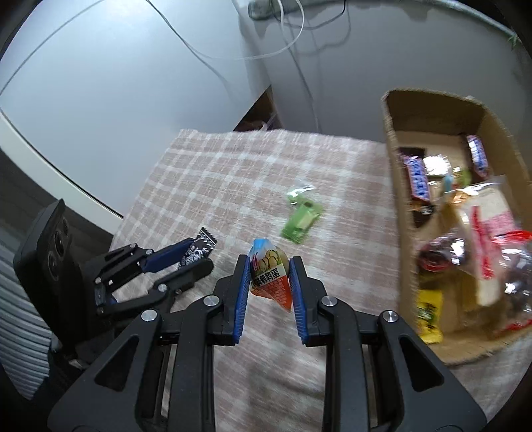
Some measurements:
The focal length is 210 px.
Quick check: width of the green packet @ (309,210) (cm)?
I'd put it at 2.2 cm.
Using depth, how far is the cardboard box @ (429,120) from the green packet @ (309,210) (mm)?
196 mm or so.
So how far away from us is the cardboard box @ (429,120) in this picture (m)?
It's 0.177 m away.
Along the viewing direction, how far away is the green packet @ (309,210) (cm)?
Somewhere near 19.9 cm.
